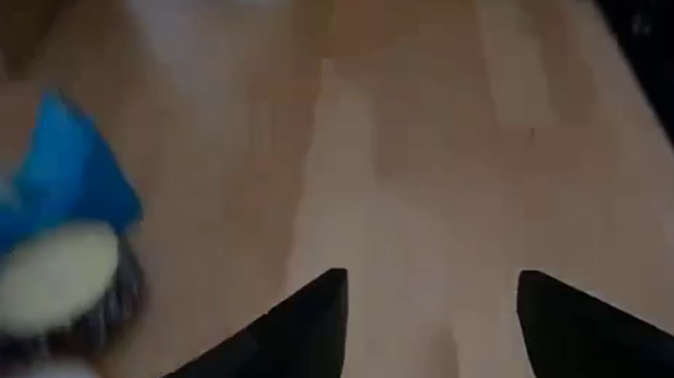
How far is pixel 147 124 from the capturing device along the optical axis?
34.5 cm

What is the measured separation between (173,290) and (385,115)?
0.181 m

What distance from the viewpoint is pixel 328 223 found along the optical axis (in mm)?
277

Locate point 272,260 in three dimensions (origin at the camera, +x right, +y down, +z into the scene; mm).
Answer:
(-34, 40, 261)

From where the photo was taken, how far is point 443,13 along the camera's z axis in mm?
432

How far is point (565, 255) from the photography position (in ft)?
0.826

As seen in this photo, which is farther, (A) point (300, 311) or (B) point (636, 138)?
(B) point (636, 138)

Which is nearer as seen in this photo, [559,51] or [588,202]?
[588,202]

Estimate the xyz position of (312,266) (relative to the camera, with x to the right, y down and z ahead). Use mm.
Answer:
(-13, 42, 257)

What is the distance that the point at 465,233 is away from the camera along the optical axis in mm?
266

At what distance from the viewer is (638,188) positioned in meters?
0.280

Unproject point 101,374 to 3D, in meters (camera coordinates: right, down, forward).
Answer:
(-0.108, 0.086, 0.225)

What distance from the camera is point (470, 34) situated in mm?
408

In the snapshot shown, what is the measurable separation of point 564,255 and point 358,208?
12.1 cm

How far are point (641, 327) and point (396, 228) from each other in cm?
20.2

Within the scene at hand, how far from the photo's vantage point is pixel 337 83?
36.7 centimetres

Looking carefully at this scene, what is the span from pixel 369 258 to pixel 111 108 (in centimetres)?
22.6

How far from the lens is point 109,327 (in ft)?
0.731

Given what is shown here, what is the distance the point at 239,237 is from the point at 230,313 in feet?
0.156

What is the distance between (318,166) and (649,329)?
0.819 feet

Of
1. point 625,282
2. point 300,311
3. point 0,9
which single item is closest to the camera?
point 300,311

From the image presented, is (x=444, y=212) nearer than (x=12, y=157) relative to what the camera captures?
Yes

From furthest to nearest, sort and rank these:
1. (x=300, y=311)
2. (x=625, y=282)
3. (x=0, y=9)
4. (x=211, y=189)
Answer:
(x=0, y=9), (x=211, y=189), (x=625, y=282), (x=300, y=311)
